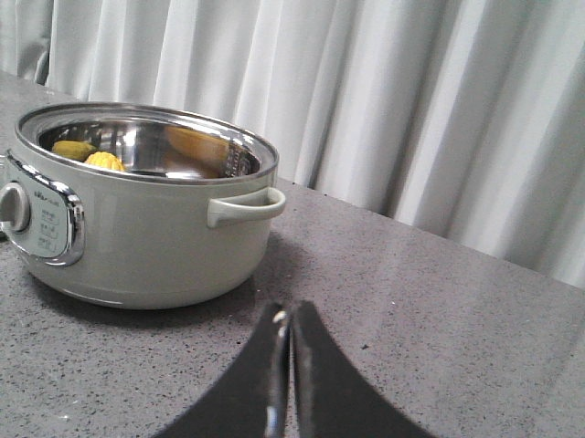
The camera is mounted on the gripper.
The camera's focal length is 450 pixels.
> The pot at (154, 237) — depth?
34.8 cm.
